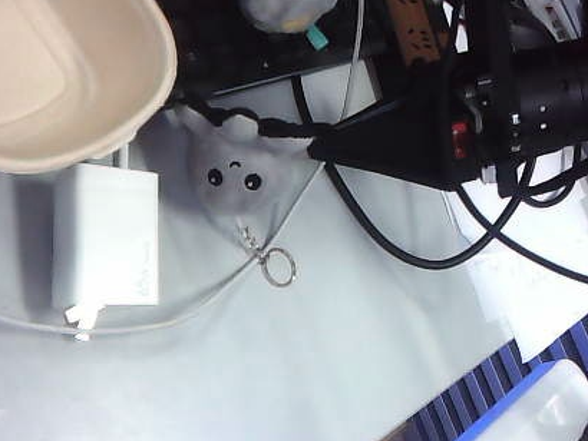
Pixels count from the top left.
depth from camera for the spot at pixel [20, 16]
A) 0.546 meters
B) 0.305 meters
B

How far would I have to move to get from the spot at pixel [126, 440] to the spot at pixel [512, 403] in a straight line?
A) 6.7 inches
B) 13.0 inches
B

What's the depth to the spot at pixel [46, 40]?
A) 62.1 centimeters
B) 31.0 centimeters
B

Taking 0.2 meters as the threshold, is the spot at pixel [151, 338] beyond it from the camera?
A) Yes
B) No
A

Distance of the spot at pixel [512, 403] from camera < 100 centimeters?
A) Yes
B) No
A

